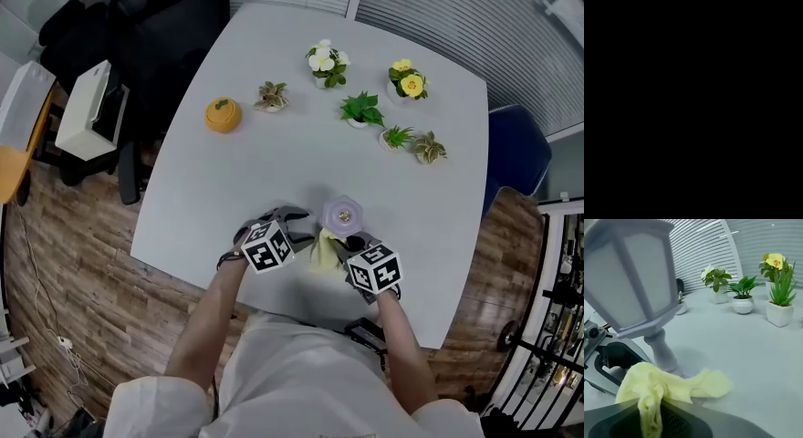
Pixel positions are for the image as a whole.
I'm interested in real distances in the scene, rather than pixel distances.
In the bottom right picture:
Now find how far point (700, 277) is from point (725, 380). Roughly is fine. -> About 0.85 metres
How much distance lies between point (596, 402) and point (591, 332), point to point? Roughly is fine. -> About 0.14 metres
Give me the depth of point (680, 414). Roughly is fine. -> About 0.06 metres
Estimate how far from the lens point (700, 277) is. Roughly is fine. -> About 0.84 metres
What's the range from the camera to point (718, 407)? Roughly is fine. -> About 0.10 metres
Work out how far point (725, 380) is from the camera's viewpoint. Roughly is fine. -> About 0.14 metres
